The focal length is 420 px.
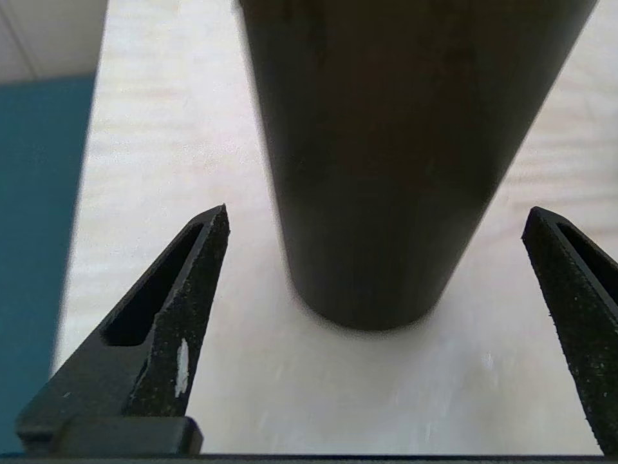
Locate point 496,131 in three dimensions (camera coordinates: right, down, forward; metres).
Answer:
(0.039, -0.021, 0.084)

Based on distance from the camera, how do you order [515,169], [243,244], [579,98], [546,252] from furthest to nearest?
1. [579,98]
2. [515,169]
3. [243,244]
4. [546,252]

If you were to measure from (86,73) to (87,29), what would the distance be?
91 millimetres

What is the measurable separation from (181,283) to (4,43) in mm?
1031

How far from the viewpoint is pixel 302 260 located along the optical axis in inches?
5.08

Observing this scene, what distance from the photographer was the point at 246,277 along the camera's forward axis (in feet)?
0.537

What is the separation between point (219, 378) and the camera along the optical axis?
0.136m

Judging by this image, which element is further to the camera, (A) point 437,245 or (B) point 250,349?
(B) point 250,349

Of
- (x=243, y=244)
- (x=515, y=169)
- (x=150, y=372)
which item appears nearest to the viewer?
(x=150, y=372)

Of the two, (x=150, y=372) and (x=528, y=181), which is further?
(x=528, y=181)

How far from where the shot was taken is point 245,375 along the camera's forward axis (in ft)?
0.445

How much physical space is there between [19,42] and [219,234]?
3.279ft

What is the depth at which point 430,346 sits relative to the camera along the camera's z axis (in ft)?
0.461

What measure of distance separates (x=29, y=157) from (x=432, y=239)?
791 mm

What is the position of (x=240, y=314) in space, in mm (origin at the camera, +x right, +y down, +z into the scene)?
(-24, 30, 152)

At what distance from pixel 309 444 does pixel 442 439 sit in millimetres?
39

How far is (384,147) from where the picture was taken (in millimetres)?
83

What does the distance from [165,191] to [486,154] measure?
152mm

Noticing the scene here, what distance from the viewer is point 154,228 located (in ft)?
0.600

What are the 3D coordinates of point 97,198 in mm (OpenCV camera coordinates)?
(-96, -15, 197)

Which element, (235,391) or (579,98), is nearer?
(235,391)

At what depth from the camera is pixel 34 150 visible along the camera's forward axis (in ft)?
2.404

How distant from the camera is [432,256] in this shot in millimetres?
114
